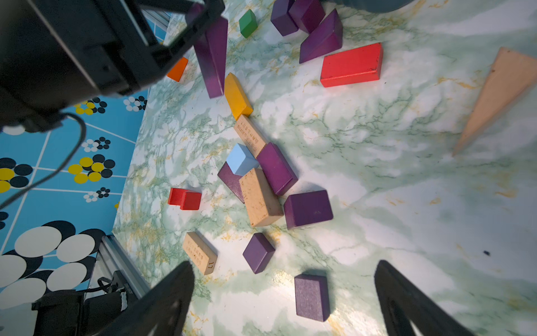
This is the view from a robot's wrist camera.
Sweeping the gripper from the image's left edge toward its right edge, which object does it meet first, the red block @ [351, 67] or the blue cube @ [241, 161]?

the blue cube

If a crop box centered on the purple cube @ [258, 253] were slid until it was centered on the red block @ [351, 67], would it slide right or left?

right

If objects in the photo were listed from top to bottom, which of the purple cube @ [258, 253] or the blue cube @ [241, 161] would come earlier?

the blue cube

